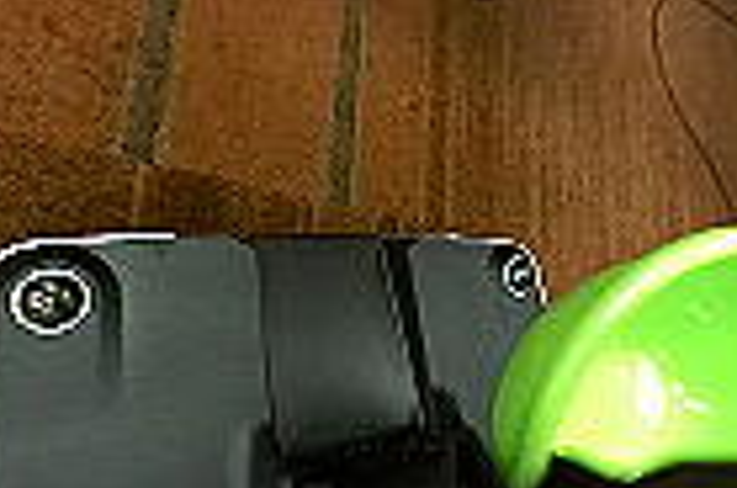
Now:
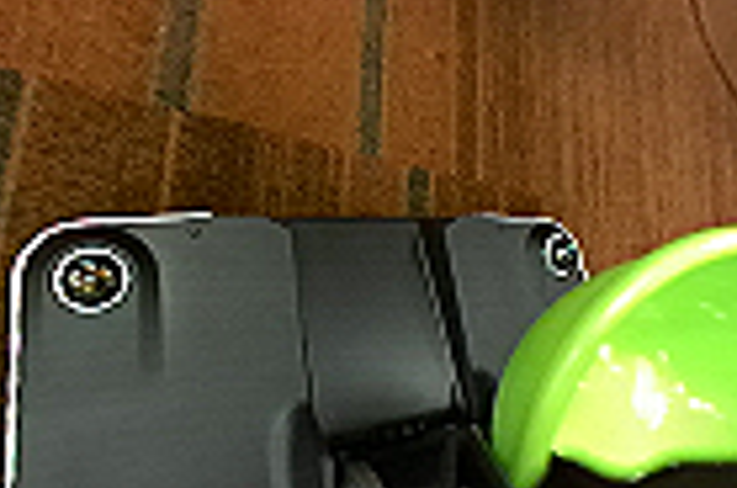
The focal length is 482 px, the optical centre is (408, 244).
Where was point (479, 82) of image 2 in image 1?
[451, 129]
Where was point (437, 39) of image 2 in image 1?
[411, 88]
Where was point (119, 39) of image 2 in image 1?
[84, 92]
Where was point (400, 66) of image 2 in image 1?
[373, 114]
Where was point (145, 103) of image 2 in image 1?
[110, 157]
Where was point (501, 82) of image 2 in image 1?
[472, 129]
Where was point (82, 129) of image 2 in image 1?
[41, 187]
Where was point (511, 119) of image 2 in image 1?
[481, 166]
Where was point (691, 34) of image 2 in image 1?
[654, 80]
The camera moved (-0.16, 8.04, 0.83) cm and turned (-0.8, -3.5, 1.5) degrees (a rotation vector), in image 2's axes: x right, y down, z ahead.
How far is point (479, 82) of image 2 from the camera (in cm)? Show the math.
In image 1: (451, 129)
Lens distortion: small
With the camera's turn undone = (451, 129) rotated by (0.8, 3.5, -1.5) degrees = (478, 120)
Parallax in y = 120 - 82 = 38 px
Pixels from centre = 120 - 244 = -124 px
Depth = (focal length × move down - pixels from centre × move ahead) / parallax = (482 × 8.04 - (-124) × 0.83) / 38 = (3875.28 - (-102.92)) / 38 = 3978.2 / 38 = 104.7 cm
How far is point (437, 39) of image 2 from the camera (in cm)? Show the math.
In image 1: (411, 88)
Lens distortion: small
With the camera's turn undone = (411, 88) rotated by (0.8, 3.5, -1.5) degrees = (436, 80)
Parallax in y = 80 - 39 = 41 px
Pixels from centre = 80 - 244 = -164 px
Depth = (focal length × move down - pixels from centre × move ahead) / parallax = (482 × 8.04 - (-164) × 0.83) / 41 = (3875.28 - (-136.12)) / 41 = 4011.4 / 41 = 97.8 cm
